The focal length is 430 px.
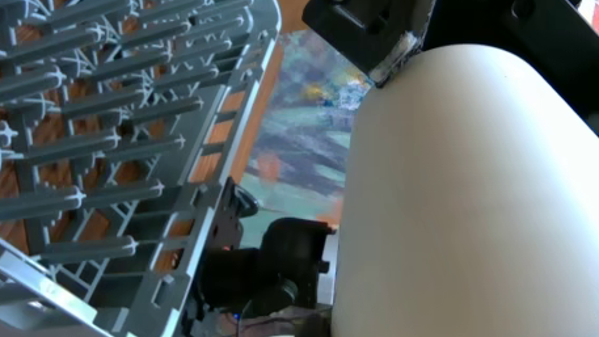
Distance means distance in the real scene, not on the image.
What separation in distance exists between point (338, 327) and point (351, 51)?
82 mm

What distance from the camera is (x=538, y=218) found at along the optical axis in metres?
0.062

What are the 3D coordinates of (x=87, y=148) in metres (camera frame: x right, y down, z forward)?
(-0.148, -0.013, 0.314)

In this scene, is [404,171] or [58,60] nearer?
[404,171]

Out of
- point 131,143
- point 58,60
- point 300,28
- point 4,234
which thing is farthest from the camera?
point 300,28

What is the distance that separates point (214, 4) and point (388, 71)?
50.7 cm

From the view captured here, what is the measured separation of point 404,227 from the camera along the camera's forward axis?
72mm

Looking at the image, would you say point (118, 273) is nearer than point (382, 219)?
No

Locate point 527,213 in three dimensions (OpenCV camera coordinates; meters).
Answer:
(0.036, 0.007, 0.063)

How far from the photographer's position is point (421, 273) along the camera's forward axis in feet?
0.210

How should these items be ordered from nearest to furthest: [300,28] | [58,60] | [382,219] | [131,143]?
[382,219] → [58,60] → [131,143] → [300,28]

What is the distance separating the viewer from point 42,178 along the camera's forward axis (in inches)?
13.63

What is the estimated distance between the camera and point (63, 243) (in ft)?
1.053

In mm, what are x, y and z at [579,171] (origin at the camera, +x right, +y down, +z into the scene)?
(48, 0, 69)

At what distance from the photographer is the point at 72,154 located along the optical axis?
31.8 cm

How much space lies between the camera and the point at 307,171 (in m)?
1.077

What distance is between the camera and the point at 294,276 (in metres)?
0.407

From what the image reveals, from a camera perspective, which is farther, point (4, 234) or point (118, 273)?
point (118, 273)

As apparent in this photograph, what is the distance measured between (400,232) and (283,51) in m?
0.830

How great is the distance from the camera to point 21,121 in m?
0.327

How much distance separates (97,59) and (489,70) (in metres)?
0.398

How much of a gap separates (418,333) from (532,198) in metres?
0.028
